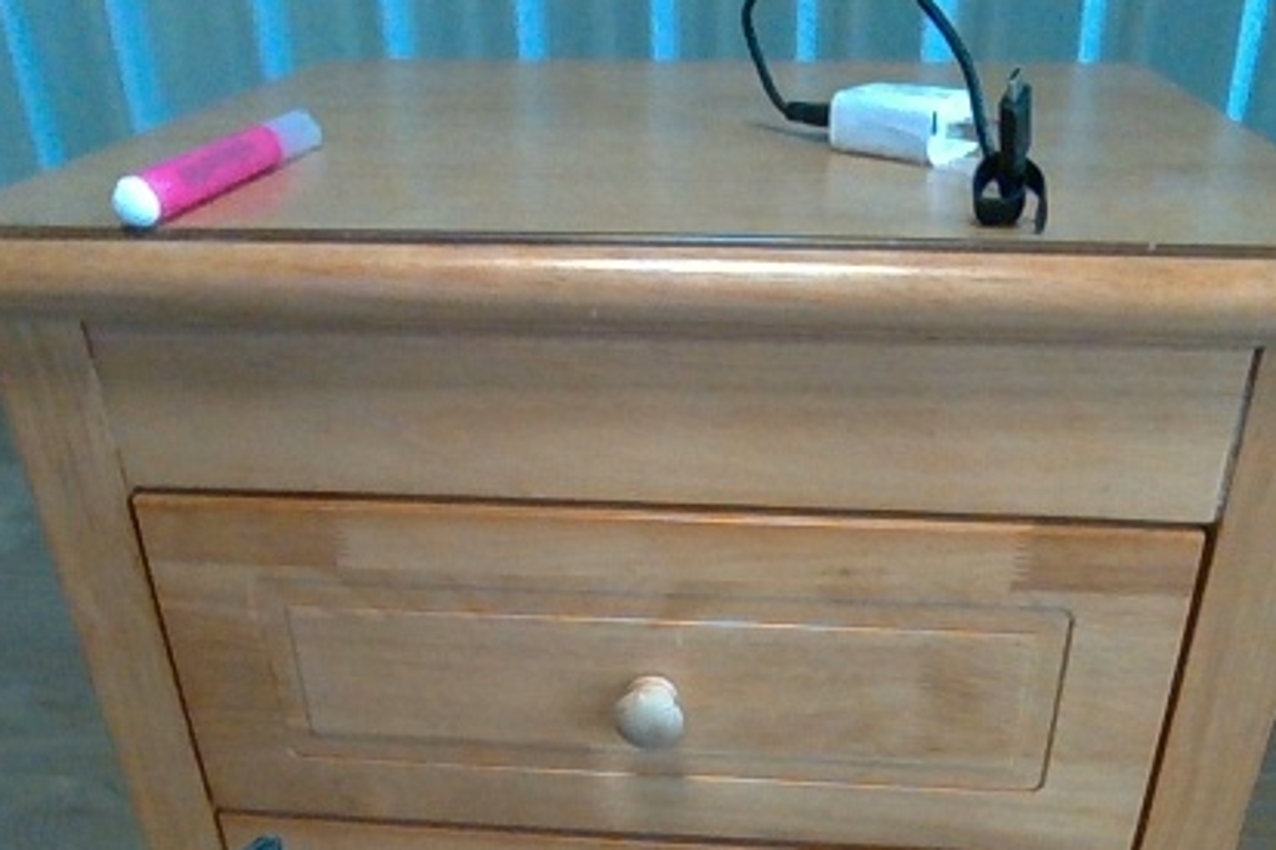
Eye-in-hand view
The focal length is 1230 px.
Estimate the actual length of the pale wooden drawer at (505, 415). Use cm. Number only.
36.6
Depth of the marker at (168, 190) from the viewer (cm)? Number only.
38.4
